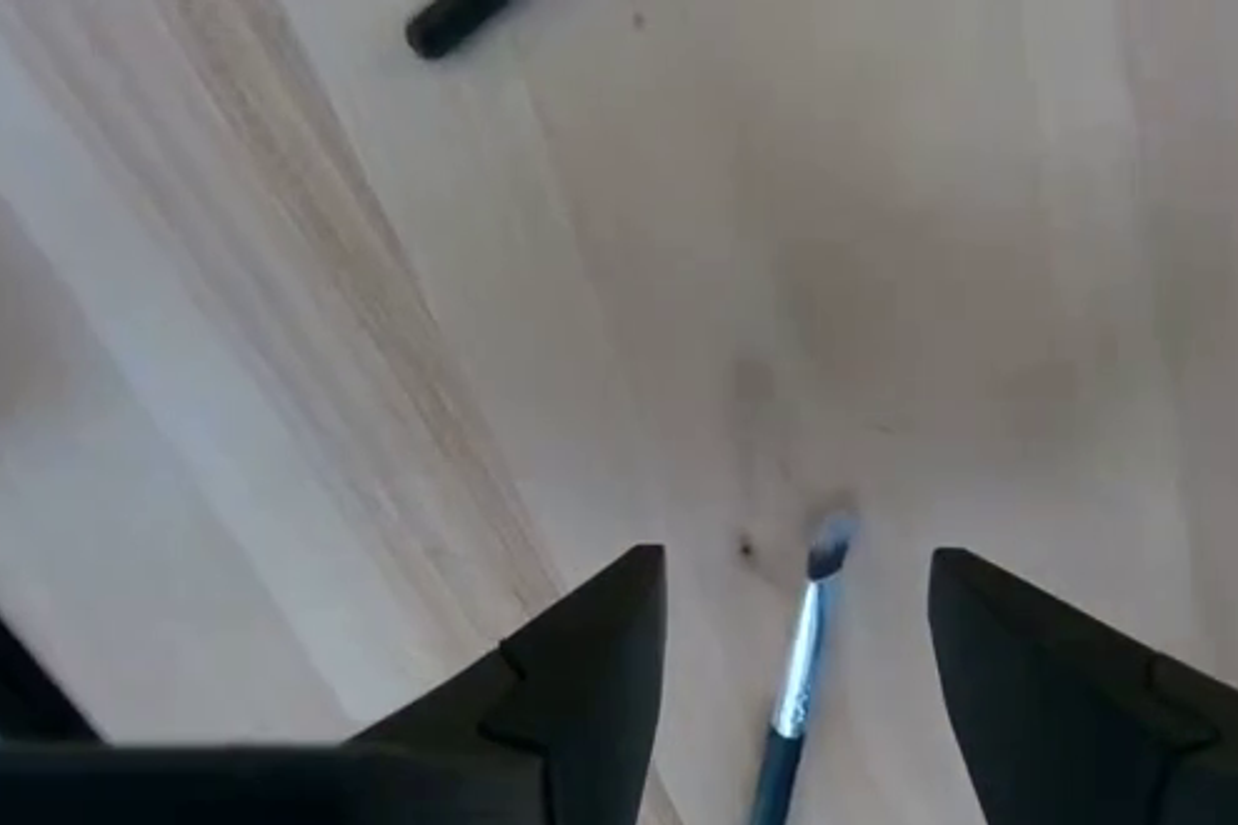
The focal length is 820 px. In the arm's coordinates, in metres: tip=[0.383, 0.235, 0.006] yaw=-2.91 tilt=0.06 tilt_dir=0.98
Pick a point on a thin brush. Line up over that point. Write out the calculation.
Thin brush: pixel (796, 681)
Spot straight below the gripper: (806, 526)
Offset right in the image ≈ 0.000 m
Offset up in the image ≈ -0.028 m
Image right, in the arm's axes = (cos(yaw), sin(yaw)) = (cos(-2.91), sin(-2.91)) = (-0.973, -0.230)
Image up, in the arm's axes = (-sin(yaw), cos(yaw)) = (0.230, -0.973)
Move = offset right × image right + offset up × image up = 0.000 × (-0.973, -0.230) + (-0.028) × (0.230, -0.973) = (-0.006, 0.027) m
Target = tip + move = (0.383, 0.235) + (-0.006, 0.027) = (0.377, 0.262) m
Distance to move = √((-0.006)² + 0.027²) = 0.028 m
Lined up before the move (within 0.02 m)? 0.028 ≥ 0.02, so no
